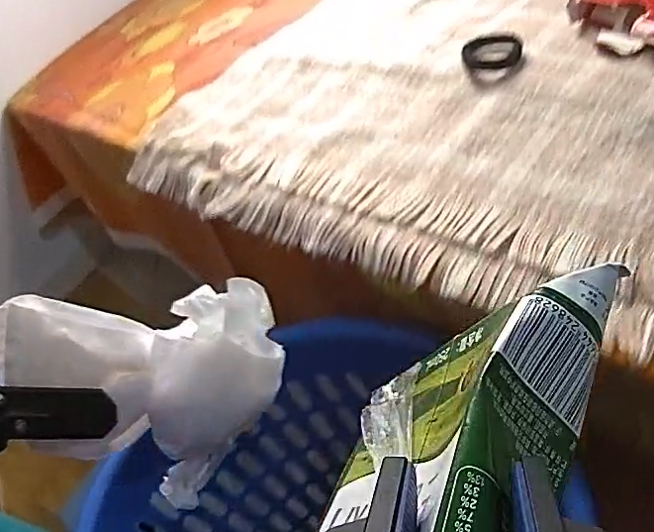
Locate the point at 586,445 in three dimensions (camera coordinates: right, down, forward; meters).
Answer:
(0.110, 0.077, 0.238)

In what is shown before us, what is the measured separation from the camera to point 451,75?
0.32 m

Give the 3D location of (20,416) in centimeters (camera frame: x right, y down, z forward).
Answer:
(-10.7, 4.7, 18.5)

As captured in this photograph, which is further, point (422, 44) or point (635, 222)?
point (422, 44)

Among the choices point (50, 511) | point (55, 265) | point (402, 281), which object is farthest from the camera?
point (55, 265)

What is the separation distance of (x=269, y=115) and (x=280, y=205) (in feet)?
0.30

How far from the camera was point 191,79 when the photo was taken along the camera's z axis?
1.574ft

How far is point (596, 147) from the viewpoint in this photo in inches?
9.85

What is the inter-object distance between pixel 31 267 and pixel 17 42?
0.34m

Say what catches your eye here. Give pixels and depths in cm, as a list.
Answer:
- bag (179, 372): 21.3 cm

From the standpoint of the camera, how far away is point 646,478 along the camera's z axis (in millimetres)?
218

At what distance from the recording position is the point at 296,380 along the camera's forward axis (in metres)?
0.33

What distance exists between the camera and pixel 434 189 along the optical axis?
0.880 feet

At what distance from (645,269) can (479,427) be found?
0.13 metres

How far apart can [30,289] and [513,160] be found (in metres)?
0.84

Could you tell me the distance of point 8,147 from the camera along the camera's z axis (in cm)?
80.2

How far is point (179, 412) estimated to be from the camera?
21.5cm

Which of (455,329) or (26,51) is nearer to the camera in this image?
(455,329)
